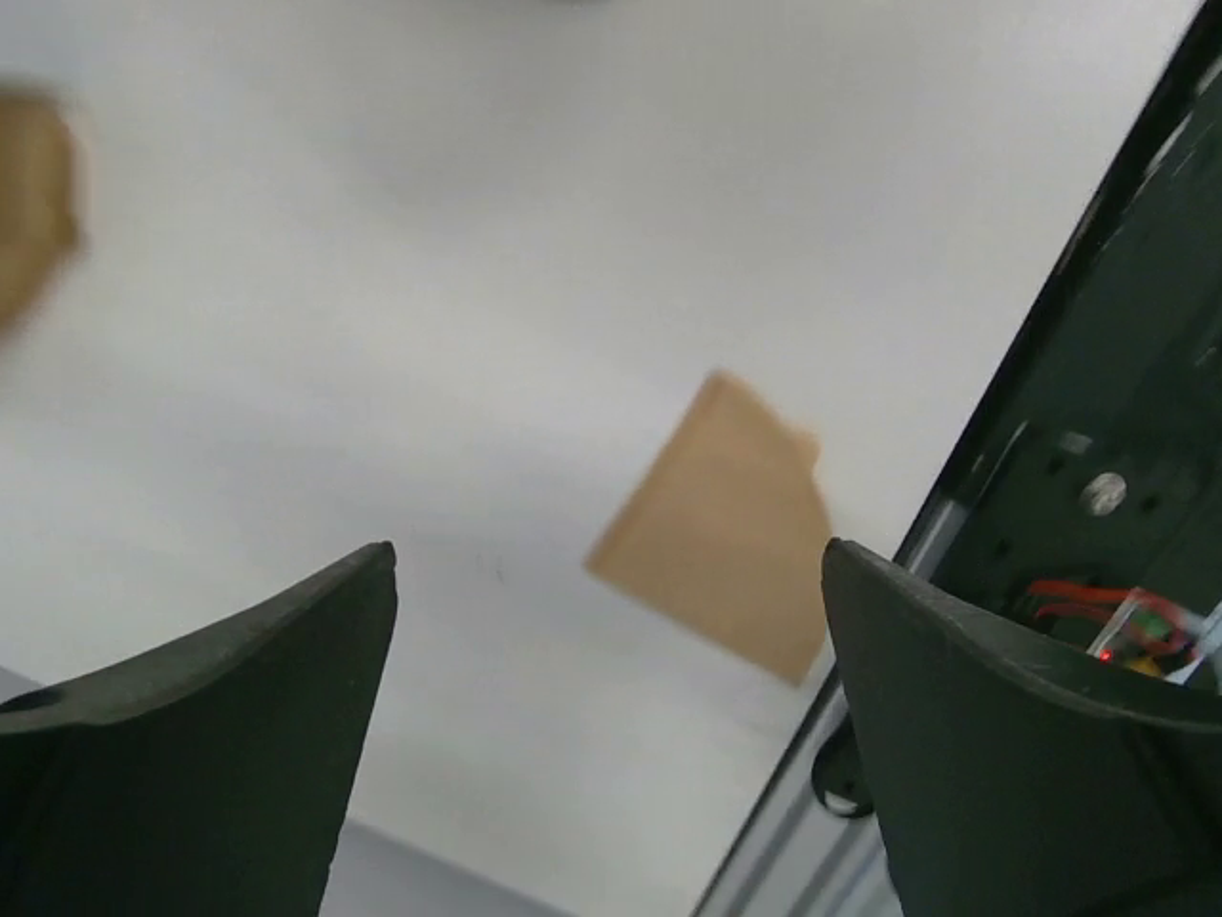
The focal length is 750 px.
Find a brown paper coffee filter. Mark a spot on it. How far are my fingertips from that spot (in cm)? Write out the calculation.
Where the fingertips would meet: at (608, 552), depth ≈ 14.9 cm
Brown paper coffee filter: at (718, 528), depth ≈ 34.1 cm
Ahead = object depth - fingertip depth = 34.1 - 14.9 = 19.2 cm
Right of the fingertips ≈ 4.8 cm
Down from the fingertips ≈ 1.2 cm
Distance = √(ahead² + right² + down²) = √(19.2² + 4.8² + 1.2²) = 19.8 cm
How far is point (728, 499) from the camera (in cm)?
33.6
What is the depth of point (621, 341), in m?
0.322
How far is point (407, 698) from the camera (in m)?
0.403
